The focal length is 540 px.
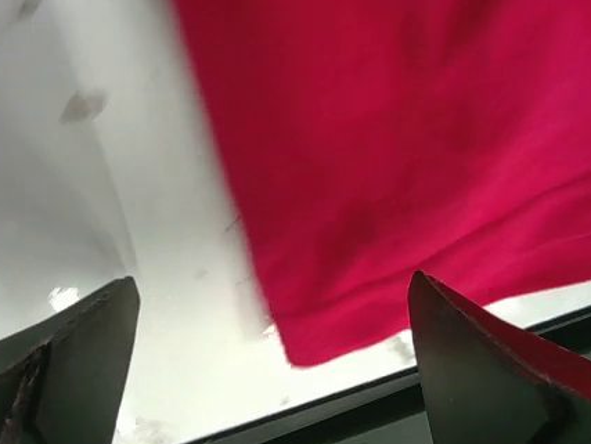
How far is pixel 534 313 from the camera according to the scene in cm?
24.3

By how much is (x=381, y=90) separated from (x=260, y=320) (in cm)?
8.5

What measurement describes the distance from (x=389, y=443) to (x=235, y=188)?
0.165 metres

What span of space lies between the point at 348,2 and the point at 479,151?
66 mm

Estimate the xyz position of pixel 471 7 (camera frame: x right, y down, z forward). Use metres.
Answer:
(0.046, -0.057, 0.145)

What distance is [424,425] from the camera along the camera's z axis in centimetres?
25.8

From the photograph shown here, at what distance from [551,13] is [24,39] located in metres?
0.136

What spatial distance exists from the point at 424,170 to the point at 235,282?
0.068 metres

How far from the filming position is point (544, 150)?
17.7 cm

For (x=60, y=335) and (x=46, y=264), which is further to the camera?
(x=46, y=264)

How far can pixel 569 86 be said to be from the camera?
0.166m

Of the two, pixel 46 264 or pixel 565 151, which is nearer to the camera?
pixel 46 264

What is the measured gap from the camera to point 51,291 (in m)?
0.148

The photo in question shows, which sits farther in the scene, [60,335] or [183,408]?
[183,408]

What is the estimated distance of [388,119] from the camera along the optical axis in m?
0.154

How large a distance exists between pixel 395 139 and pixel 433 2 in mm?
38

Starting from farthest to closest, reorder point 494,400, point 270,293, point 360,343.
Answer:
1. point 360,343
2. point 270,293
3. point 494,400

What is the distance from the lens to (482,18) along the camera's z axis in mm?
147

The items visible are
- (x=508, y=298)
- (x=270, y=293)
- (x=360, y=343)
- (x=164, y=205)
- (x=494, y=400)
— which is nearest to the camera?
(x=494, y=400)

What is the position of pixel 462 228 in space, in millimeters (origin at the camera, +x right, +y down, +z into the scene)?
(56, 2, 184)

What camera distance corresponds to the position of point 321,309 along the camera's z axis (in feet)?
0.605

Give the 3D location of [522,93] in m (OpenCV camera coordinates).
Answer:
(0.067, -0.038, 0.162)

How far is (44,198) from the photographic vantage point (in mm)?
133
